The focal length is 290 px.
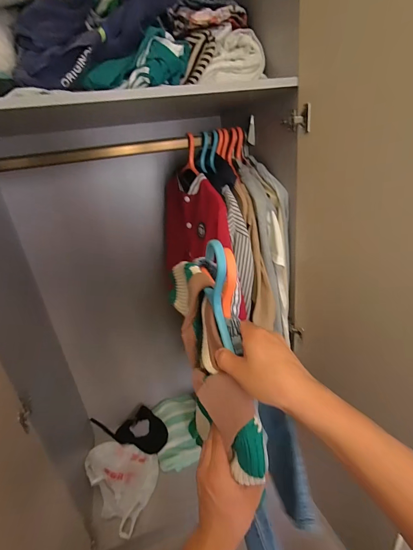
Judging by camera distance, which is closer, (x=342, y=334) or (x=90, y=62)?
(x=90, y=62)

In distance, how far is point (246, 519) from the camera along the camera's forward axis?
0.363 metres

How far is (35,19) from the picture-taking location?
61.6cm

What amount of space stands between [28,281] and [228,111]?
39.49 inches

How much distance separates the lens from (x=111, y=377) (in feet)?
4.574

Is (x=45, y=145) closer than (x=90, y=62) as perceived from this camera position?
No

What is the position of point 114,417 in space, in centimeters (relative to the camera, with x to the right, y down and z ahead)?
(-44.9, 69.6, 140.1)

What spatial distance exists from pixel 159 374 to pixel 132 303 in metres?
0.383

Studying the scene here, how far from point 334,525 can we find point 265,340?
1.144 m

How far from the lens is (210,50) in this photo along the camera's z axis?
716mm

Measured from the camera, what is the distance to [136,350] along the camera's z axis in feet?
4.677

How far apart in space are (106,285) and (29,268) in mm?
320

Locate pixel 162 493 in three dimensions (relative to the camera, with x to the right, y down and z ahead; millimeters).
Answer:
(-172, 858, 1128)

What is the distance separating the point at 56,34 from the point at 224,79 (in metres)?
0.391

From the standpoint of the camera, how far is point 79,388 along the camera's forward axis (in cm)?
132.6

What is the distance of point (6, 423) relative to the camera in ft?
2.021

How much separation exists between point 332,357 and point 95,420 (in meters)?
1.130

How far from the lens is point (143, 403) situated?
1.437 meters

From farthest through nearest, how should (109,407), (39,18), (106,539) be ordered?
1. (109,407)
2. (106,539)
3. (39,18)

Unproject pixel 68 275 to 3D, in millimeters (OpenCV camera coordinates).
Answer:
(-585, 1, 1218)

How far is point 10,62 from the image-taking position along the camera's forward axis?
2.305 feet

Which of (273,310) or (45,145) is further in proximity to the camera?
(45,145)

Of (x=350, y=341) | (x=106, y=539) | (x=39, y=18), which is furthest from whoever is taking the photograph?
(x=106, y=539)
